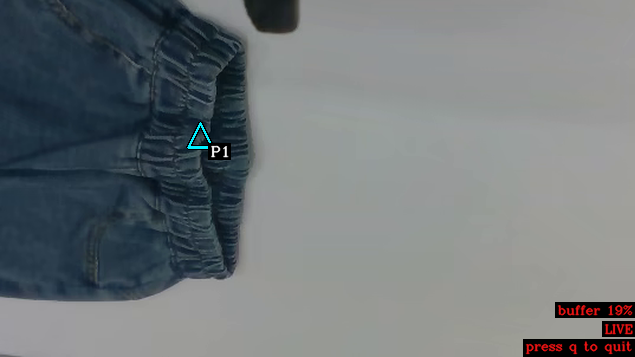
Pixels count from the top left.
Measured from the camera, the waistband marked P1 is 53.8 cm away.
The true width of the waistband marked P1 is 8.3 cm.
